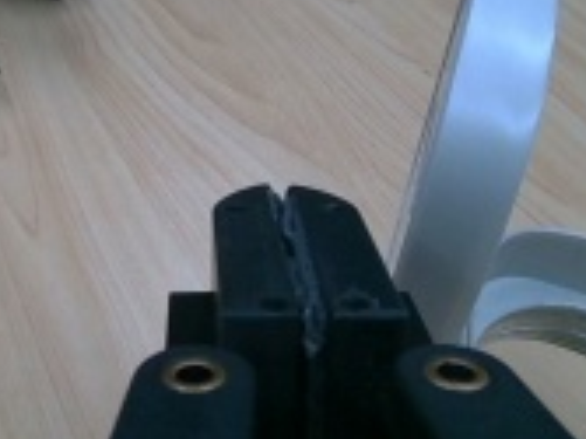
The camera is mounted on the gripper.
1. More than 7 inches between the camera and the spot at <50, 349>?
Yes.
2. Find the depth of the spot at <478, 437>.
6.4 centimetres.
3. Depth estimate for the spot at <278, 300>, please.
8.3 centimetres.
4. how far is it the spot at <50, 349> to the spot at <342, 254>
20.0 centimetres.
